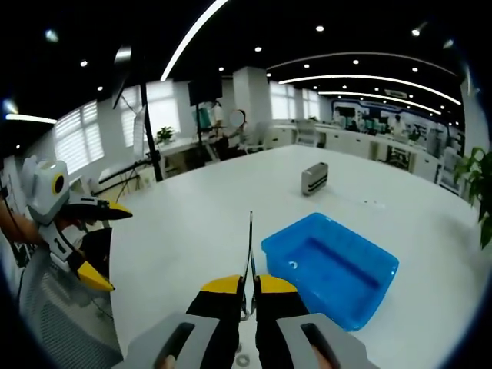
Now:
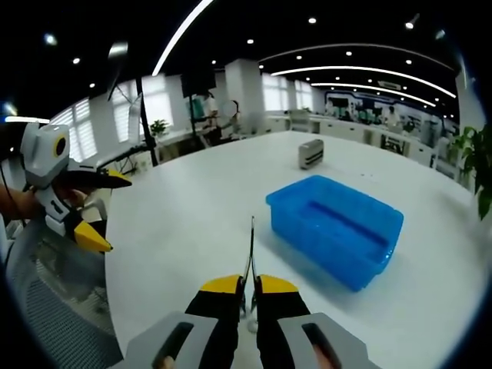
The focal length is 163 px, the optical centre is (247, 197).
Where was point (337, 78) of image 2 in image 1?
[344, 86]
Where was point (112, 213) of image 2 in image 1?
[116, 232]
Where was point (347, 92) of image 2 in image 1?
[354, 101]
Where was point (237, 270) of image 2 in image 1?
hidden
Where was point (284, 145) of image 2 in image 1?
[289, 163]
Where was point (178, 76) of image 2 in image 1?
[186, 83]
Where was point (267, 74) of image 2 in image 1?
[275, 82]
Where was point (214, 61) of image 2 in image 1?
[221, 68]
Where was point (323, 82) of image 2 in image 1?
[330, 91]
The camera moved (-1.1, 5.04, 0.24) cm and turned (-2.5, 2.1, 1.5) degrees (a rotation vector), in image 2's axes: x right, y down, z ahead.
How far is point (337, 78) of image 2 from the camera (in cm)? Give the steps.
In image 1: (344, 86)
Lens distortion: too large to triangulate
Depth by eye ≈ 399.1 cm
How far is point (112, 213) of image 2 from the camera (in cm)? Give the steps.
In image 1: (116, 232)
Lens distortion: too large to triangulate
Depth by eye ≈ 31.6 cm
